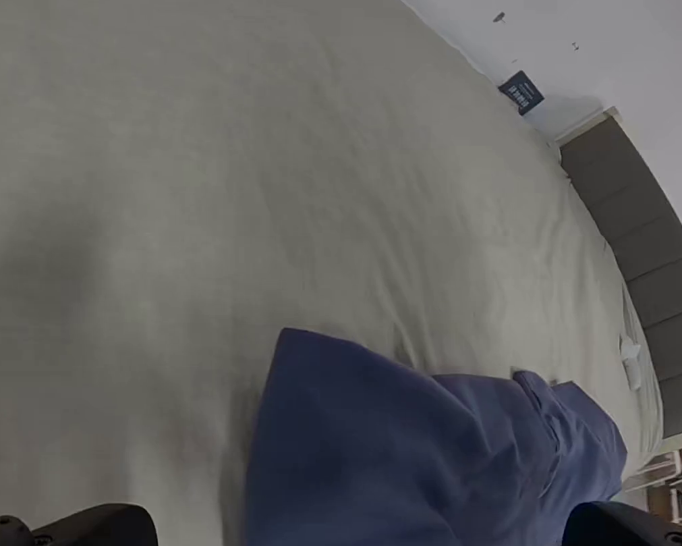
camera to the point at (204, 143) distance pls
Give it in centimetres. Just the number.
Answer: 20
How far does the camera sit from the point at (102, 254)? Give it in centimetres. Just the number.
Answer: 14
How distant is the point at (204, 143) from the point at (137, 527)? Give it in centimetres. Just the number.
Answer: 19
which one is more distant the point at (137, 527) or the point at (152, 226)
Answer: point at (152, 226)
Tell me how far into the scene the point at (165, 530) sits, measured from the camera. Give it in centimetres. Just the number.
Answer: 11
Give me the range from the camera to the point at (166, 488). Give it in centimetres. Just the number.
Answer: 12
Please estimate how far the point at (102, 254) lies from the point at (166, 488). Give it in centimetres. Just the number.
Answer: 10
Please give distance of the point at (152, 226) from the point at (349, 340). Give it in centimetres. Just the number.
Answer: 12
